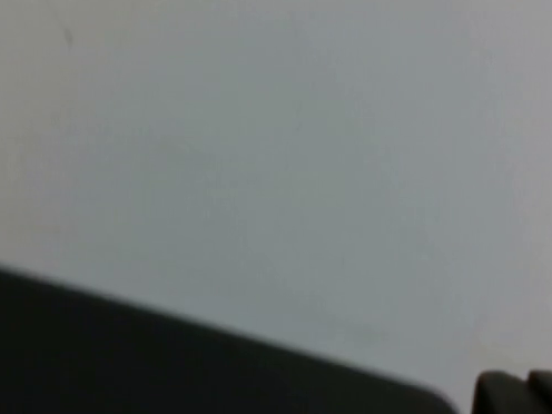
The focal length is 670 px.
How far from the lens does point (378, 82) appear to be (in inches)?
17.17

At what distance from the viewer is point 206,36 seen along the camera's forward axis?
40.7 centimetres

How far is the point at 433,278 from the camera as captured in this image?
48.1cm

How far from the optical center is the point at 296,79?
425 millimetres

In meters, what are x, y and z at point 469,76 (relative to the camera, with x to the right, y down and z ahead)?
(0.124, -0.084, 0.447)

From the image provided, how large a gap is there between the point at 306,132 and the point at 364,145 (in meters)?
0.04

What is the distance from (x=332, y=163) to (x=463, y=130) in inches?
3.57

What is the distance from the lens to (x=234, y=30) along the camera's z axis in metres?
0.41

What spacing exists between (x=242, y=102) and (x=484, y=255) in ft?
0.68

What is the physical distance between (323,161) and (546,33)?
165 mm

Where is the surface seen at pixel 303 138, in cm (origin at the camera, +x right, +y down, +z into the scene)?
(1.7, -4.4, 43.5)

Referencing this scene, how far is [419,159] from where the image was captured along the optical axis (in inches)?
17.92

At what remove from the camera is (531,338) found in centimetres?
51.0

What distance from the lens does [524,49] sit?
0.45 meters

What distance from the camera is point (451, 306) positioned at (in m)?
0.49

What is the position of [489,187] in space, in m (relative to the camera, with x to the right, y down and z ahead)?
(0.146, -0.013, 0.471)

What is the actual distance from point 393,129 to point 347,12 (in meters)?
0.08

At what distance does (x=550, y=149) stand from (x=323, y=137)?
0.16 metres
